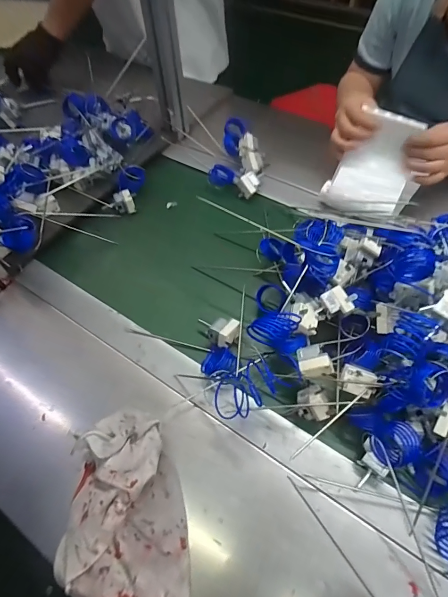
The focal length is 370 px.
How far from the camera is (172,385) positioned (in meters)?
0.493

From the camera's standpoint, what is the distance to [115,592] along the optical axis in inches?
14.41

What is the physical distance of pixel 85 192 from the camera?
0.684m

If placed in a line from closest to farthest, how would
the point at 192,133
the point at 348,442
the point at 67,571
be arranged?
the point at 67,571
the point at 348,442
the point at 192,133

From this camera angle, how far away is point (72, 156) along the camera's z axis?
0.669 meters

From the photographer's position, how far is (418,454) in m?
0.411

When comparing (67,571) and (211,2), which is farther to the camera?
(211,2)

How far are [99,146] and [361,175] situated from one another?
18.82 inches

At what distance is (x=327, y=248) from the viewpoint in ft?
1.662

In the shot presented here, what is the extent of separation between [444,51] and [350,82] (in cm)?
17.6

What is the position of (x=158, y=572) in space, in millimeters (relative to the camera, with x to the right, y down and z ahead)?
(-65, 269, 364)

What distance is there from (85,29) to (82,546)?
3.707ft

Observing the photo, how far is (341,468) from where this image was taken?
1.399ft

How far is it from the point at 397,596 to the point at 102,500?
305 mm

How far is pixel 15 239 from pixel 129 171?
0.240 m

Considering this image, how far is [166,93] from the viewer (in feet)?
2.369

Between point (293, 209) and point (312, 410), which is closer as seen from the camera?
point (312, 410)

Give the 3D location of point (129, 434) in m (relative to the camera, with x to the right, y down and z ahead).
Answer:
(-0.108, 0.156, 0.425)

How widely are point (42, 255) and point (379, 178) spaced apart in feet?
1.884

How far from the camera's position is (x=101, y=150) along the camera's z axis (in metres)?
0.695

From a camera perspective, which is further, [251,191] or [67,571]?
[251,191]

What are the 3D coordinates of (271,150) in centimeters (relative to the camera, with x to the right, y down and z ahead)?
(15.6, -48.7, 121.8)

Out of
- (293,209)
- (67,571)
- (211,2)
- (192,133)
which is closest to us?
(67,571)
